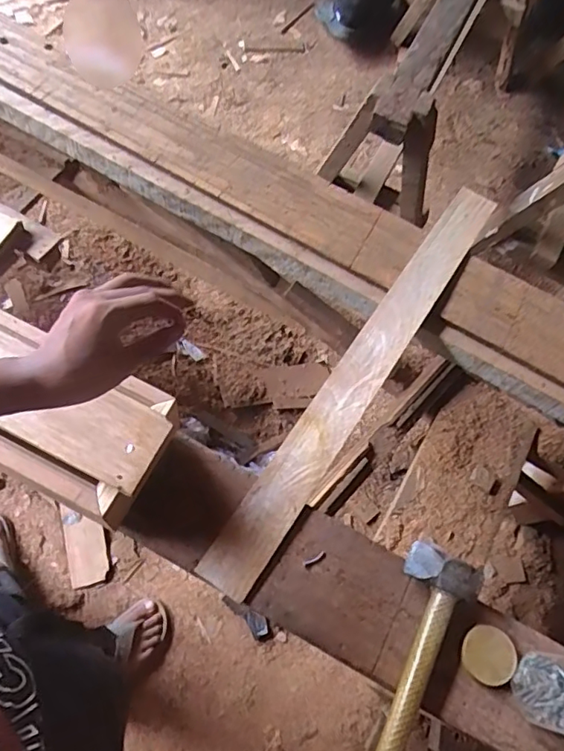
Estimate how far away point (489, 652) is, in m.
0.64
